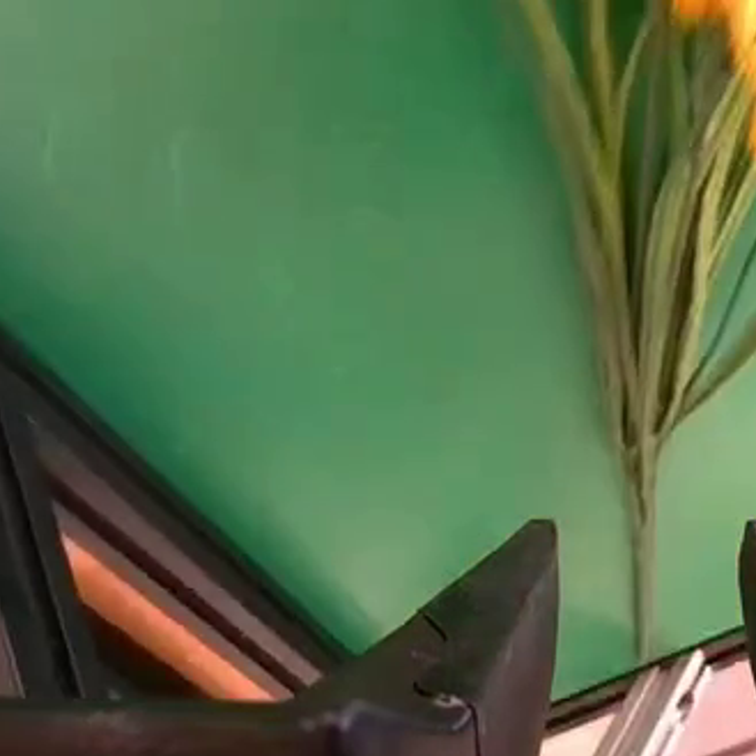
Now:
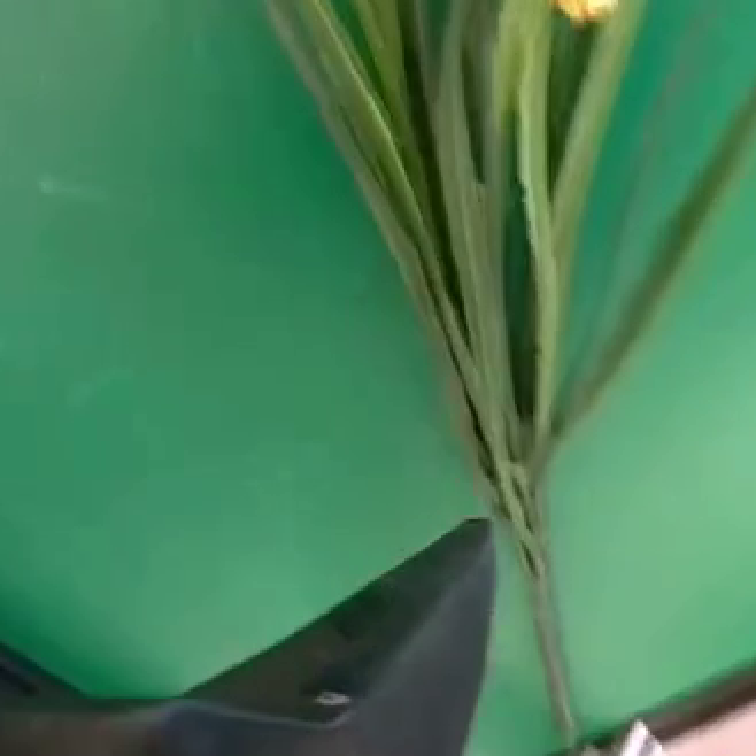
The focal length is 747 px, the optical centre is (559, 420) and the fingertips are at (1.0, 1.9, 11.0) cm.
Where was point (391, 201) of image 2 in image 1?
[593, 224]
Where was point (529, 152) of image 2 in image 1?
[704, 224]
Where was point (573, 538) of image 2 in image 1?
[676, 493]
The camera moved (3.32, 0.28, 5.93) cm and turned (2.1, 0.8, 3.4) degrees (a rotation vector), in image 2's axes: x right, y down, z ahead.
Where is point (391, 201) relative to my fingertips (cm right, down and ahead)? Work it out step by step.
In image 1: (593, 224)
Lens distortion: small
With the camera's turn undone = (593, 224) rotated by (-2.1, -0.8, -3.4) degrees = (572, 252)
Parallax in x = 572 - 391 = 181 px
Pixels from centre = 572 - 559 = 13 px
Depth = (focal length × move right - pixels from centre × move ahead) / parallax = (747 × 3.32 - 13 × 5.93) / 181 = (2480.04 - 77.09) / 181 = 2402.95 / 181 = 13.3 cm
Right of the camera = (x - centre x) × depth / focal length = (391 - 559) × 13.3 / 747 = -3.0 cm
Down from the camera = (y - centre y) × depth / focal length = (201 - 420) × 13.3 / 747 = -3.9 cm
From the fingertips = (right, down, depth) - fingertips = (-3.0, -3.9, 13.3) - (1.0, 1.9, 11.0) = (-4.0, -5.8, 2.3) cm
If I closed now, would that point be between the fingertips? no
